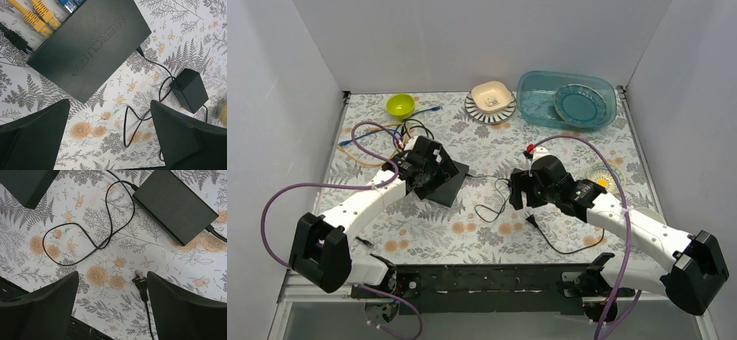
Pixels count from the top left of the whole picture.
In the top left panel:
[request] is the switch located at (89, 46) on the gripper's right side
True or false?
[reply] False.
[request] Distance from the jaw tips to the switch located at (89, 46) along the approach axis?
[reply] 8.0 centimetres.
